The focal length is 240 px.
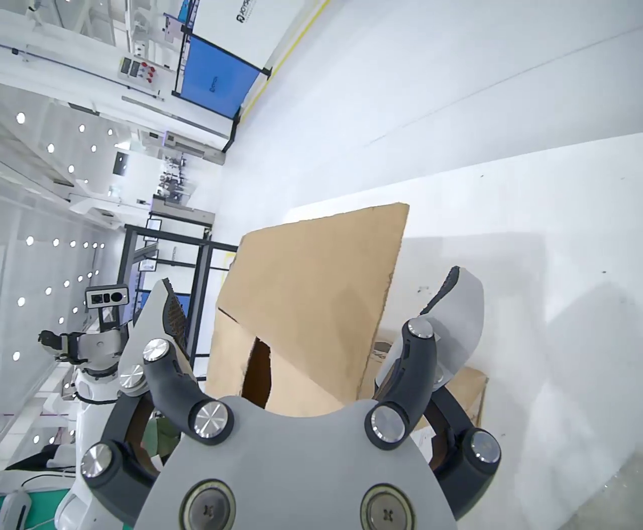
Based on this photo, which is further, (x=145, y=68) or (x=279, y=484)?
(x=145, y=68)

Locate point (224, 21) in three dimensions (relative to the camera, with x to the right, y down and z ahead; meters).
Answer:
(-0.910, -2.646, 2.531)

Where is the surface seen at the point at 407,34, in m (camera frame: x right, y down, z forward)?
(0.563, -1.242, 1.242)

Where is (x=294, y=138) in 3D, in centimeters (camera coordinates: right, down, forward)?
(-13.2, -116.1, 232.1)

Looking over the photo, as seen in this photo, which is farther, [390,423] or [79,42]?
[79,42]

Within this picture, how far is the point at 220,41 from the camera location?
109.99 inches

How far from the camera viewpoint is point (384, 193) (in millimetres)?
334

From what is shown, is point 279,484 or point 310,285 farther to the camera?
point 310,285

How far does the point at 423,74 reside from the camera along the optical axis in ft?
3.701

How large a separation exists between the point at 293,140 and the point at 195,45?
2041 millimetres

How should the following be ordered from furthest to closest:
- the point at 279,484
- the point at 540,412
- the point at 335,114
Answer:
1. the point at 335,114
2. the point at 540,412
3. the point at 279,484

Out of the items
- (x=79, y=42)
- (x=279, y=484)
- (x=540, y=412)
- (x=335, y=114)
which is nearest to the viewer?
(x=279, y=484)

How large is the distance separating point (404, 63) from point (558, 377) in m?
1.622

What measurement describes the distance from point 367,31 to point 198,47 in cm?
248.0

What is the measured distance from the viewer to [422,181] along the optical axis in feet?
0.929

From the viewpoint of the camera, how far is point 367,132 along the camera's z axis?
4.721ft

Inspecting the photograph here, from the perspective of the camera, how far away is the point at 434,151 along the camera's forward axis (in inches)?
40.72

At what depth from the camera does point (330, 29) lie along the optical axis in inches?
80.08

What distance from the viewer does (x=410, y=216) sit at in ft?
0.957

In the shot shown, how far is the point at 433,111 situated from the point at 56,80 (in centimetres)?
468.2

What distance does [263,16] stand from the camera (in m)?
2.427

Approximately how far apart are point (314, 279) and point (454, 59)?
138.0 centimetres

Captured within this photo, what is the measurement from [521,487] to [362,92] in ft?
6.120
